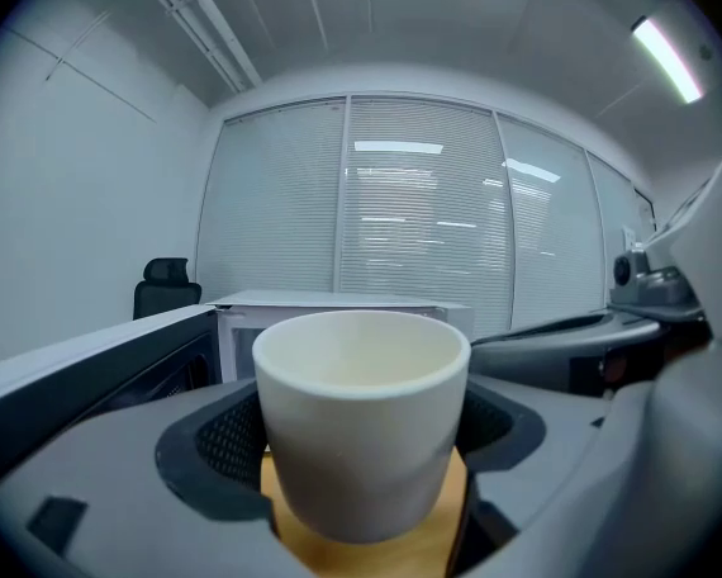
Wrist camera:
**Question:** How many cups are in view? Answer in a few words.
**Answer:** Just one cup.

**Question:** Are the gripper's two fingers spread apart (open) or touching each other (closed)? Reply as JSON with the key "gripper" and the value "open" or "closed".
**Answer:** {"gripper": "open"}

**Question:** Which of the two, point column 452, row 353 or point column 213, row 257, is further from the camera? Format: JSON
**Answer:** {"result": "point column 213, row 257"}

**Question:** Does the cream cup at column 362, row 425 fall at a range of less than 12 centimetres from the camera? Format: JSON
**Answer:** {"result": true}

**Question:** Point column 367, row 373 — depth, in cm? Format: JSON
**Answer:** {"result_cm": 12.2}

**Question:** how far is it point column 481, row 397 to the cream cup at column 362, row 425
Measure in cm. Format: JSON
**Answer:** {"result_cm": 6.1}

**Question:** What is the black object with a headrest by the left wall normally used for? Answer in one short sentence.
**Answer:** It is a chair, used for sitting on.

